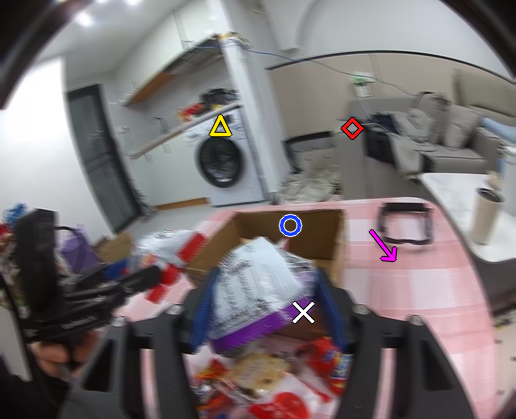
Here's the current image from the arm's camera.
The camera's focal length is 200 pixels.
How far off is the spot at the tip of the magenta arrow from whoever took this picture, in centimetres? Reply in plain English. In this image, the depth of the spot at the tip of the magenta arrow is roughly 31.4 cm.
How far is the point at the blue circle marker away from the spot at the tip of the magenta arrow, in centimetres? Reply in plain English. The point at the blue circle marker and the spot at the tip of the magenta arrow are 21.2 cm apart.
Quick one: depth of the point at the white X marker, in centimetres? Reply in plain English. The distance between the camera and the point at the white X marker comes out to 8.9 cm.
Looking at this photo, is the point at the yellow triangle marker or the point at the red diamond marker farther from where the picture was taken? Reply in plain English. From the camera's viewpoint, the farther of the point at the yellow triangle marker and the point at the red diamond marker is the point at the yellow triangle marker.
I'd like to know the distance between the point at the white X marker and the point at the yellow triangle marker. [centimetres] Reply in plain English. The estimated distance from the point at the yellow triangle marker to the point at the white X marker is 183.6 cm.
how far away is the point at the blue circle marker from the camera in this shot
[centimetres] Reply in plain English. The depth at the point at the blue circle marker is 35.3 cm.
